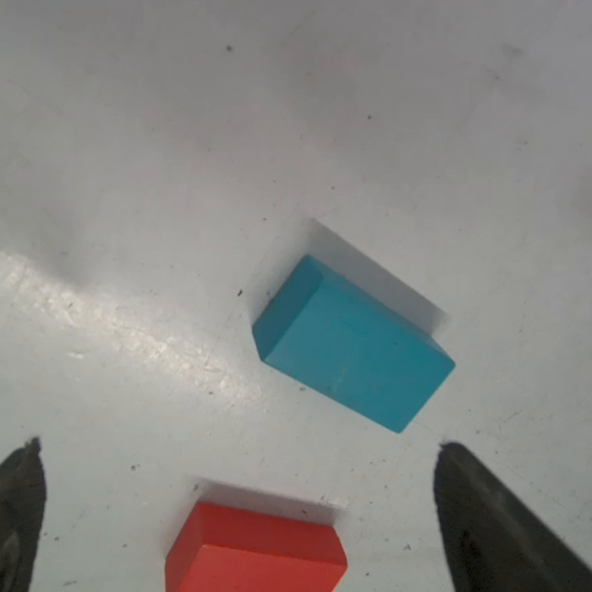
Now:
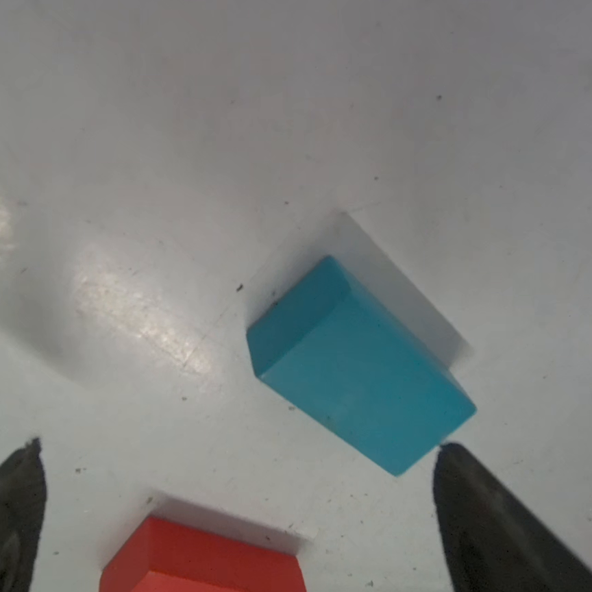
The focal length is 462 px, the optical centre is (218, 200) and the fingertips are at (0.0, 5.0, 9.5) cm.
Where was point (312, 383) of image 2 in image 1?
[309, 361]
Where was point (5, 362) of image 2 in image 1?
[64, 381]
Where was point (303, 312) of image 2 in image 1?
[292, 304]
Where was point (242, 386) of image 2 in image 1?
[257, 375]
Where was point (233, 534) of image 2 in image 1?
[273, 512]
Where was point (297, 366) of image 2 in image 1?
[296, 351]
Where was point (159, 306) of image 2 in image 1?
[178, 318]
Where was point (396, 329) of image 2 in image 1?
[371, 307]
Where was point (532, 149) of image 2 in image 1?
[455, 143]
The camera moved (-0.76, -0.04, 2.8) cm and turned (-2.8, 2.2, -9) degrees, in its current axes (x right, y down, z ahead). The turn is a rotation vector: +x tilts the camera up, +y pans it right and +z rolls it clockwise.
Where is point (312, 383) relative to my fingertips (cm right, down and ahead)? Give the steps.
Same point in image 1: (309, 361)
Lens distortion: small
With the camera's turn undone = (309, 361) rotated by (2.8, -2.2, 9) degrees = (266, 346)
Disparity in x = 266 − 312 = -46 px
Pixels from centre = 266 − 218 = 48 px
Depth = (focal length × move right − pixels from centre × move ahead) ÷ disparity = (462 × (-0.76) − 48 × 2.8) ÷ (-46) = (-351.12 − 134.4) ÷ (-46) = -485.52 ÷ (-46) = 10.6 cm
Right of the camera ≈ 2.1 cm
Down from the camera ≈ 3.9 cm
From the fingertips = (right, down, depth) − fingertips = (2.1, 3.9, 10.6) − (0.0, 5.0, 9.5) = (2.1, -1.1, 1.1) cm
Would the fingertips close on that exact spot? maybe
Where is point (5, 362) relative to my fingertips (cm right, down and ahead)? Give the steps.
Same point in image 1: (64, 381)
Lens distortion: small, but non-square pixels can throw off triangulation
Estimated depth ≈ 10.8 cm
Right of the camera ≈ -5.0 cm
Down from the camera ≈ 3.6 cm
From the fingertips = (right, down, depth) − fingertips = (-5.0, 3.6, 10.8) − (0.0, 5.0, 9.5) = (-5.0, -1.4, 1.3) cm
Would the fingertips close on that exact spot? no
